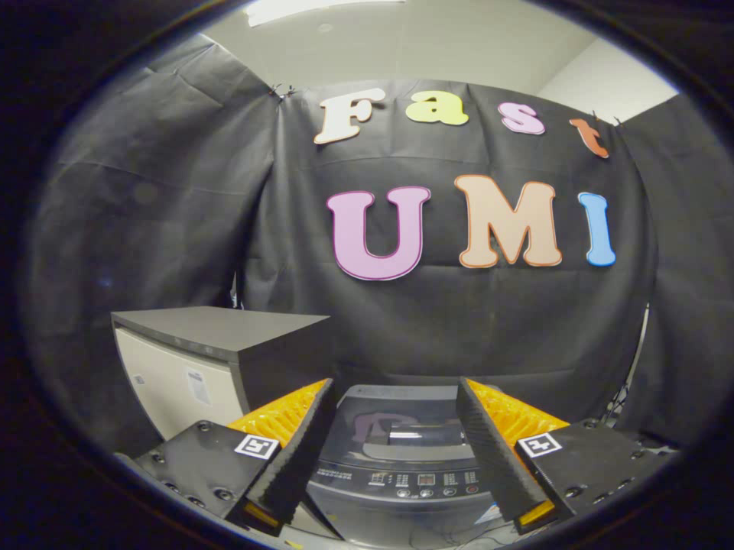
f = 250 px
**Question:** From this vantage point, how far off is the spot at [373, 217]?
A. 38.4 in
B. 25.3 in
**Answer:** B

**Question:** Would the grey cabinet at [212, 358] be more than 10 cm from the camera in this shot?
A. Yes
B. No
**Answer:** A

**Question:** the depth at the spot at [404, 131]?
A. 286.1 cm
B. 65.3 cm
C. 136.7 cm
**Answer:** B

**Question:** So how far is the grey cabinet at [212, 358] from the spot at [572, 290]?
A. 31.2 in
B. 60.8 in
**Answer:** A

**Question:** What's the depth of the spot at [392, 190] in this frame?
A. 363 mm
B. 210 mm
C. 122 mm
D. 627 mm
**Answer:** D

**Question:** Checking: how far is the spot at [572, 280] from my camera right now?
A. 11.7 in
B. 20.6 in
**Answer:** B

